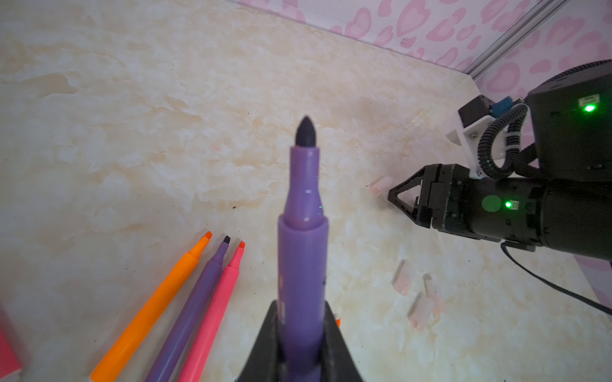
Quick one: depth of point (302,335)? (Unit: cm) Approx. 6 centimeters.
What depth does the camera see point (456,290) at? (Unit: cm) Approx. 30 centimeters.
Is point (178,79) less than 10 centimeters out from the lens? Yes or no? No.
Estimate the true distance between point (178,79) and point (312,354). (Unit: cm) Approx. 32 centimeters.
Taking depth into account, what's the distance between point (153,339) and point (460,355)? (Unit: cm) Approx. 34 centimeters.
Say how far point (302,335) is from point (456,290). (Unit: cm) Approx. 34 centimeters.
Camera distance of point (312,354)? (Unit: cm) Approx. 6 centimeters.
Give me the range from the camera to point (460,355). (Unit: cm) Approx. 26 centimeters.
